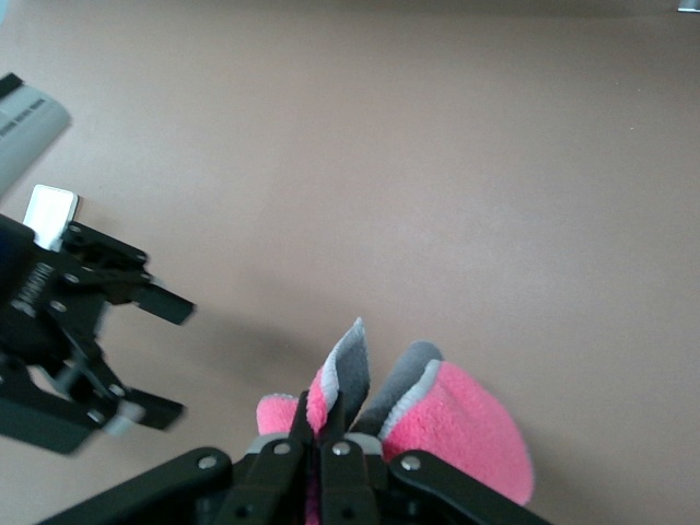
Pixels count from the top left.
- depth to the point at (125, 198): 25.7 inches
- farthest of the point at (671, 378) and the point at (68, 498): the point at (68, 498)
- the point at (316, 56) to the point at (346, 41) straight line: 1.7 inches
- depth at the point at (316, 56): 22.3 inches
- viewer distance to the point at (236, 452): 20.3 inches
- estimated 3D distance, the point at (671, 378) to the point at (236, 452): 18.4 inches
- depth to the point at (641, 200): 15.9 inches
